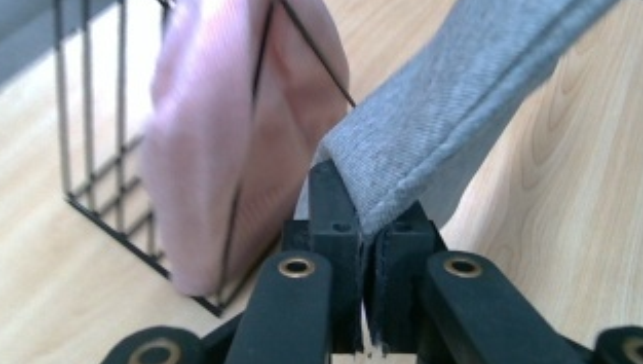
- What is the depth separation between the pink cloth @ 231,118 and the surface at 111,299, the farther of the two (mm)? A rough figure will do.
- about 115 millimetres
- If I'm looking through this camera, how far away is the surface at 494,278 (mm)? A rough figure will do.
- about 70 millimetres
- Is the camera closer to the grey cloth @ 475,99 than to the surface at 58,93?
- yes
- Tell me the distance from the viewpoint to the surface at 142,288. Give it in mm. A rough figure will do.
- about 299 millimetres
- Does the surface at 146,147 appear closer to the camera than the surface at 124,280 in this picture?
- yes
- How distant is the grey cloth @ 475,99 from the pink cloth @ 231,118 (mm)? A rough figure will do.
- about 117 millimetres
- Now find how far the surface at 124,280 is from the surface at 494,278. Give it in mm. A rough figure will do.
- about 289 millimetres
